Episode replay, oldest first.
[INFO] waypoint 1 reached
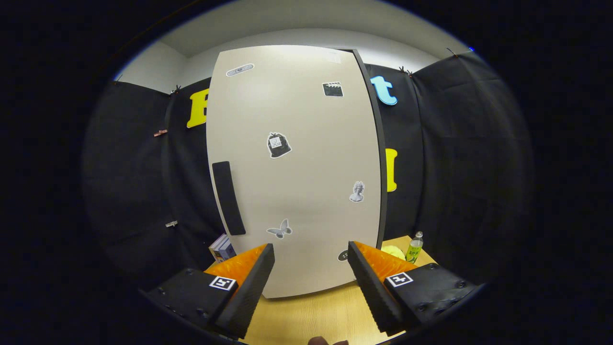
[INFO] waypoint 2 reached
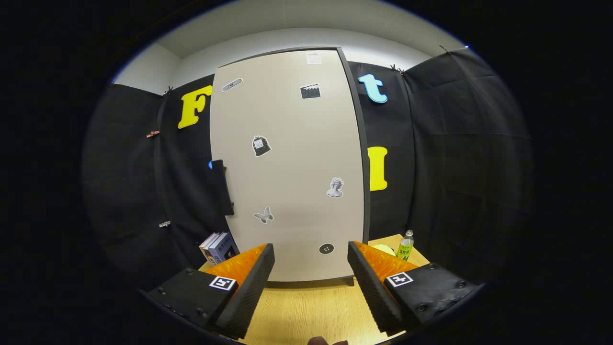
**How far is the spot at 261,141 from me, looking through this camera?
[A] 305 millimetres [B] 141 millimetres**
A

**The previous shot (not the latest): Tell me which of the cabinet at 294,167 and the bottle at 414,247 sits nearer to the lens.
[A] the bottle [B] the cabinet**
B

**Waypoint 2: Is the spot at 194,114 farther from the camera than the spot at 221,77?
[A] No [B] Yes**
B

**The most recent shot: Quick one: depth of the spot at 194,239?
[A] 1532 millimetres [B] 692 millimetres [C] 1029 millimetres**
B

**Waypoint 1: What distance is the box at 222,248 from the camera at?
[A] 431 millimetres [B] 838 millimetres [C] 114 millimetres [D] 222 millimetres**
A

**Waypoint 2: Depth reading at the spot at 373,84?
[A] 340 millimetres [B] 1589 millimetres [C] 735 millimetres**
C

